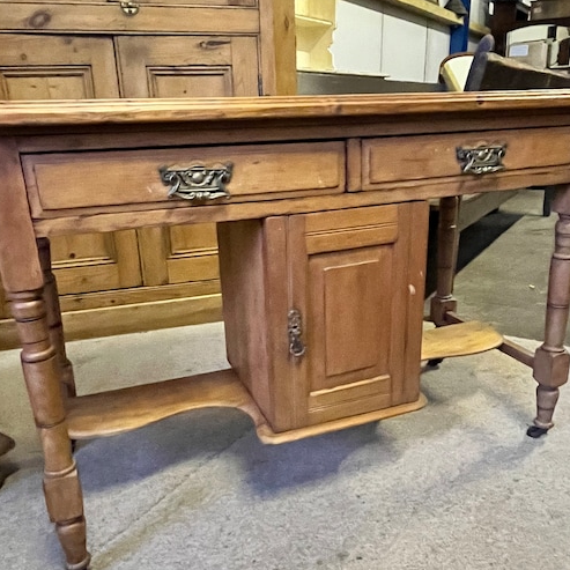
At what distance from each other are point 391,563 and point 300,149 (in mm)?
730

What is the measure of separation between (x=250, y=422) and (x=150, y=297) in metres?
0.76

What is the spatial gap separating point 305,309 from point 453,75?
1764mm

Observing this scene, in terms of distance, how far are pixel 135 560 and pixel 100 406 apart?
0.97 ft

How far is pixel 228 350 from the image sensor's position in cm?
134

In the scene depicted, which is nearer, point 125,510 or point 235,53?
point 125,510

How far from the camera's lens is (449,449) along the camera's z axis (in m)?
1.31

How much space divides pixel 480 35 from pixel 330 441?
5.18 metres

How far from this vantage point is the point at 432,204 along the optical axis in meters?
2.08

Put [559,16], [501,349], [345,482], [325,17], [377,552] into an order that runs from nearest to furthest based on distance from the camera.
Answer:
1. [377,552]
2. [345,482]
3. [501,349]
4. [325,17]
5. [559,16]

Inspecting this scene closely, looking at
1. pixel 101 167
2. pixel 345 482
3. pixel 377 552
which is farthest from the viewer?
pixel 345 482

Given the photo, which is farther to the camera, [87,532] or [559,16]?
[559,16]

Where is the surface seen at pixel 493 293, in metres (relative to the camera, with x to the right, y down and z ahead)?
(0.89, 0.03, 2.38)

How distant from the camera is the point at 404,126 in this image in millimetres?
976

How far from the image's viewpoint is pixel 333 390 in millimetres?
1067

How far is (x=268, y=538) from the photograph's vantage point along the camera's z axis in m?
1.05

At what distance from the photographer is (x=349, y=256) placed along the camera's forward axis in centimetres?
101

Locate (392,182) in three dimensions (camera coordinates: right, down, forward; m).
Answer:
(0.19, -0.18, 1.00)

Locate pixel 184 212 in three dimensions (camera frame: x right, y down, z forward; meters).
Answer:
(-0.16, -0.11, 0.88)

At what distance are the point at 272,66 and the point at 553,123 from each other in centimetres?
104

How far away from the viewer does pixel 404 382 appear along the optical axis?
1124mm

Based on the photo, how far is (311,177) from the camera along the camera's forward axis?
36.8 inches

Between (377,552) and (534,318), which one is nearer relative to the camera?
(377,552)
